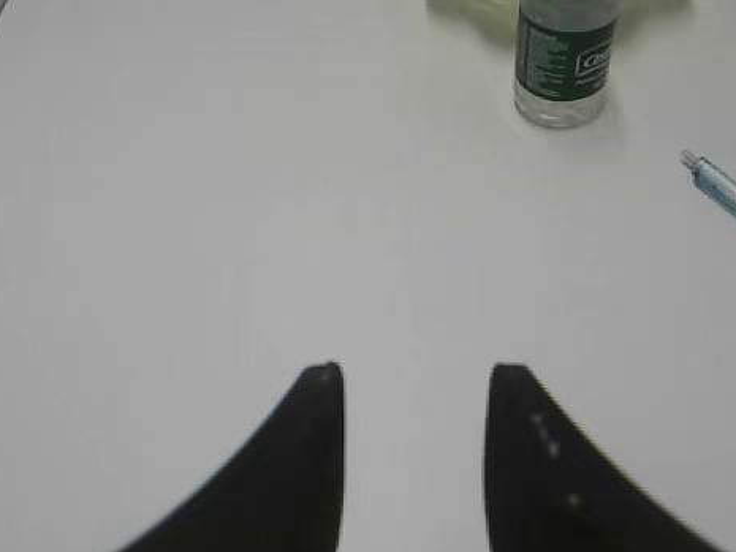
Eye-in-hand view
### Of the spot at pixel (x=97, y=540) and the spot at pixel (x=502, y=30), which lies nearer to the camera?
It's the spot at pixel (x=97, y=540).

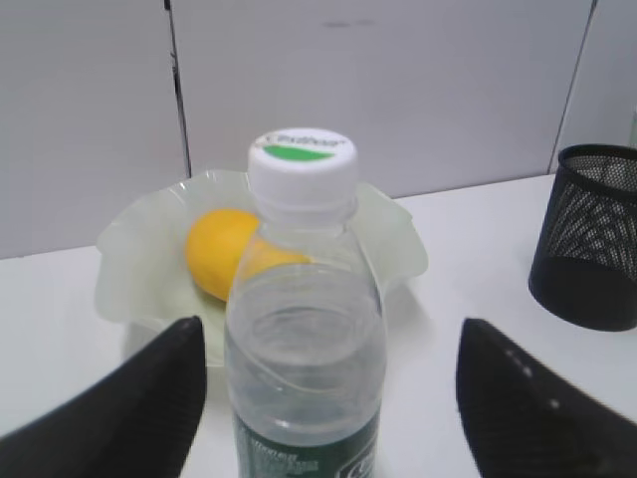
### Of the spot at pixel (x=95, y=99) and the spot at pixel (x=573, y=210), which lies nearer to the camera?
It's the spot at pixel (x=573, y=210).

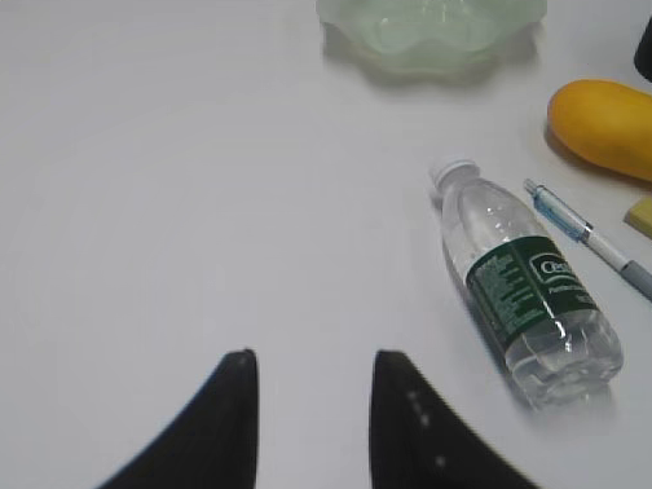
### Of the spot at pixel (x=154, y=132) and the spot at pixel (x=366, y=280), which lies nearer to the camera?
It's the spot at pixel (x=366, y=280).

